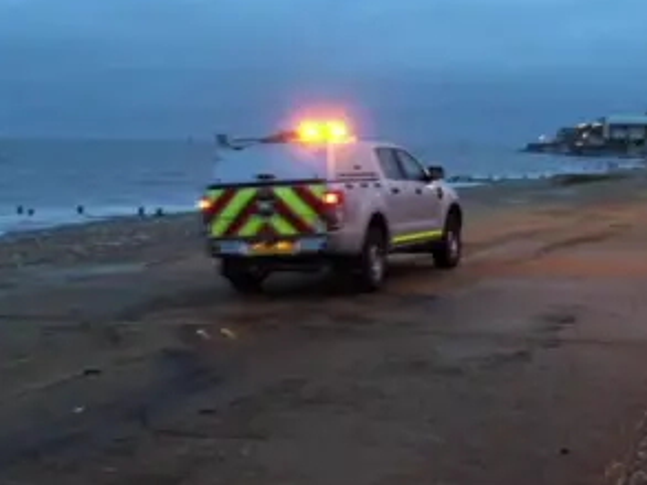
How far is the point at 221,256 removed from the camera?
1587 cm

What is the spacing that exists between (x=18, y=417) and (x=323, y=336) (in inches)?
163

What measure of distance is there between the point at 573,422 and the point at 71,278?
11007 millimetres

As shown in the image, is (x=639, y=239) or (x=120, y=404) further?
(x=639, y=239)

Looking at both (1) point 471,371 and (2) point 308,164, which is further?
(2) point 308,164

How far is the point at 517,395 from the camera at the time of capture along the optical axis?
9.16m

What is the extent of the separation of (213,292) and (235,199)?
1218mm

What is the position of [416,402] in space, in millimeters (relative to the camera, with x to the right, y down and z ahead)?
(605, 1050, 8909)

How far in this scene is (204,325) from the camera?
510 inches

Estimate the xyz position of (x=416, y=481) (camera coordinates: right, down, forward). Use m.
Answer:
(0.46, 1.20, 6.83)

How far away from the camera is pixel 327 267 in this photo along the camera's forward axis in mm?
15848

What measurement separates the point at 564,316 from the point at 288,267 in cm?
369

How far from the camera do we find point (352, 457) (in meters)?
7.34

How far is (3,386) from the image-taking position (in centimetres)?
958

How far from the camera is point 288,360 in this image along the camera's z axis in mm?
10708

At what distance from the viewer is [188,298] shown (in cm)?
1543

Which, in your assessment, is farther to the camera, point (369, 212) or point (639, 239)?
point (639, 239)

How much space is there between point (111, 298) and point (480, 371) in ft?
20.8

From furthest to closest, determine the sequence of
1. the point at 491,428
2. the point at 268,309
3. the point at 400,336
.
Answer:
the point at 268,309 > the point at 400,336 > the point at 491,428

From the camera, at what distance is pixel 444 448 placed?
7563 millimetres

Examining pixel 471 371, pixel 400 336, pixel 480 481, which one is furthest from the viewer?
pixel 400 336

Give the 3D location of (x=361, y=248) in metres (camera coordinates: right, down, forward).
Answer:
(0.43, 0.06, 15.67)

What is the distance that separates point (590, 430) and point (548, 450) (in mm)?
596
